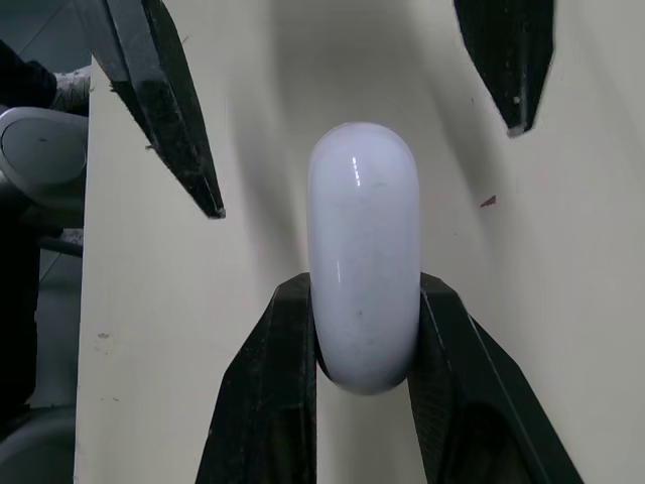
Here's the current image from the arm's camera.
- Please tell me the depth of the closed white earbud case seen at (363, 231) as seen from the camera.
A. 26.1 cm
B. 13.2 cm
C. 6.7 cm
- C. 6.7 cm
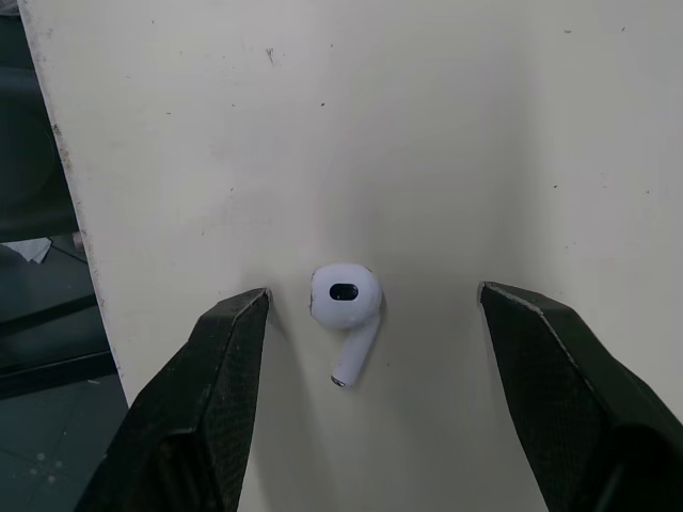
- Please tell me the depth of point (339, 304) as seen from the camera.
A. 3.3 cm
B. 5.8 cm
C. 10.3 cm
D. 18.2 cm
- C. 10.3 cm
